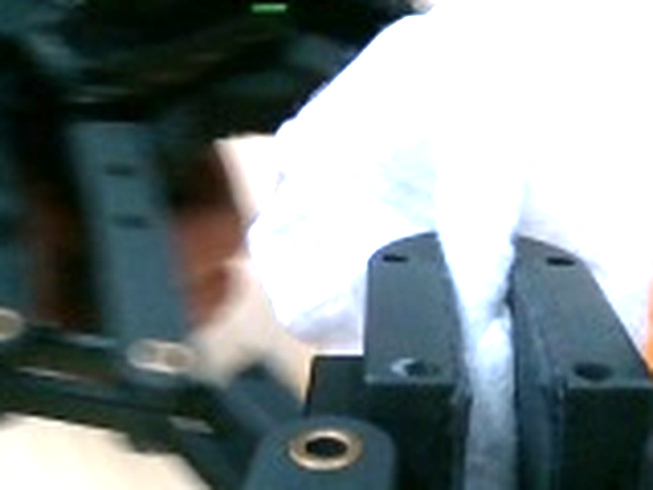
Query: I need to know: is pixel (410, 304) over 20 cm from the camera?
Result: No.
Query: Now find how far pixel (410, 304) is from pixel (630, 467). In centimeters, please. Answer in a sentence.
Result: I'd say 2.6 cm.
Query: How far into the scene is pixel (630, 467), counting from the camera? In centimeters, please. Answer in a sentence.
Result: I'd estimate 7.3 cm.
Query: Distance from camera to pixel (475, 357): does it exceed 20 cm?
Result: No.
